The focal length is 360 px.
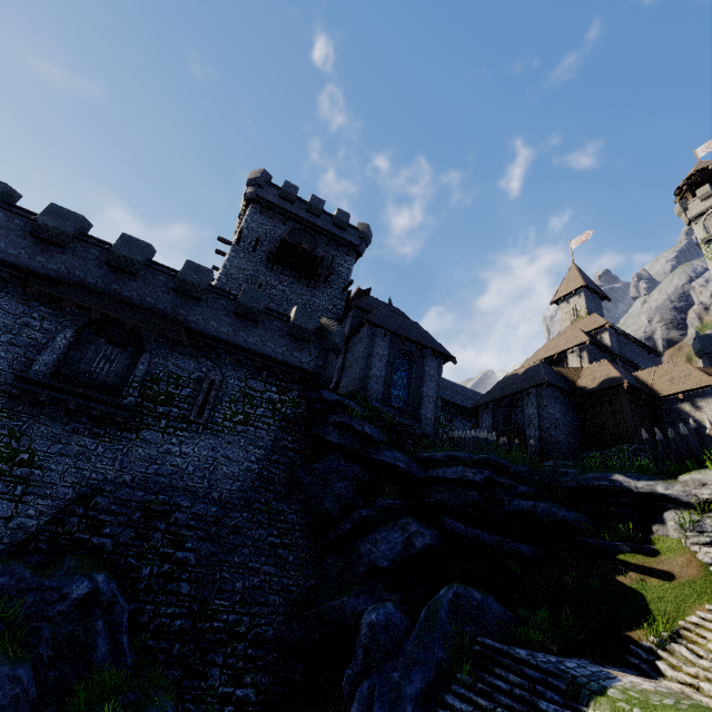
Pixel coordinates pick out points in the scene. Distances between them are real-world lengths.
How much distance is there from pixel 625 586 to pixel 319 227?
1169 inches

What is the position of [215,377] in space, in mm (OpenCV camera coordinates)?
(-6844, 1055, 17312)

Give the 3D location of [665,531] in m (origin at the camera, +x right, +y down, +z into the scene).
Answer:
(11.55, 6.53, 13.27)

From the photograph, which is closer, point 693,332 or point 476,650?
point 476,650

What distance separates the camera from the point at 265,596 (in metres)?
14.3

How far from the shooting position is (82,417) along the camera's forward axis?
14.5 m

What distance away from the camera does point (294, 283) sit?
28.4 m

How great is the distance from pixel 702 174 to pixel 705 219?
10.3m

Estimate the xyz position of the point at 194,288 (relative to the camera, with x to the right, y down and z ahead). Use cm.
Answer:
(-809, -336, 1780)

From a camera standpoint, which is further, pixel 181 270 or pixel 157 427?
pixel 181 270

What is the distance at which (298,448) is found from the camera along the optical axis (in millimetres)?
17844

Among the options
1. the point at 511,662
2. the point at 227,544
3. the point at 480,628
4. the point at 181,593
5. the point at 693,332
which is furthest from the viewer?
the point at 693,332

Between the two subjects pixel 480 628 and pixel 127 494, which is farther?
pixel 127 494

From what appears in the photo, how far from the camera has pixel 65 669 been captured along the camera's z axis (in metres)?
10.2

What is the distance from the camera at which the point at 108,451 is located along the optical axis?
14.5 meters

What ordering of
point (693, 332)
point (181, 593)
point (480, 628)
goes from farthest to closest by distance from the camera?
point (693, 332) → point (181, 593) → point (480, 628)

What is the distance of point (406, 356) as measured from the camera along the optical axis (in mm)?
23688

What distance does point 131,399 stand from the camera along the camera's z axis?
1537 centimetres

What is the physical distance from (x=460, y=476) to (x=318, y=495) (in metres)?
6.51

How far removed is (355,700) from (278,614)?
6.08 metres

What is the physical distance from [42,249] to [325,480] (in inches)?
647

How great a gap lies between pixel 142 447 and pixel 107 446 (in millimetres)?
1269

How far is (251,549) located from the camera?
15047 millimetres
